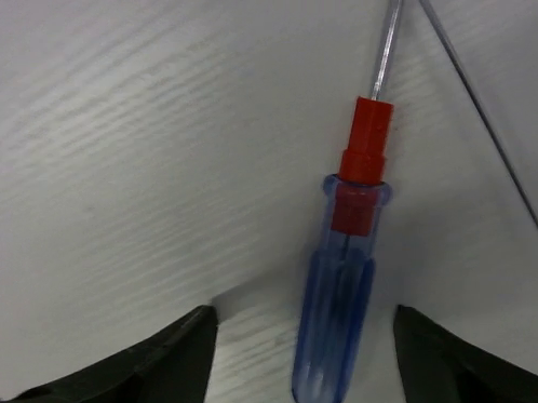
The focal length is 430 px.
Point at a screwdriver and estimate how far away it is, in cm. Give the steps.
Pixel: (341, 265)
Edges: (327, 202), (381, 211)
Span in the image = sqrt((381 - 327)^2 + (211 - 202)^2) = 55 px
Real span: about 1.7 cm
Distance = focal length * real span / span in the image = 430 * 1.7 / 55 = 13.3 cm
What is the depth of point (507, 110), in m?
0.124
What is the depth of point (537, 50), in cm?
11.9
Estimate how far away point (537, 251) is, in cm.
13.9
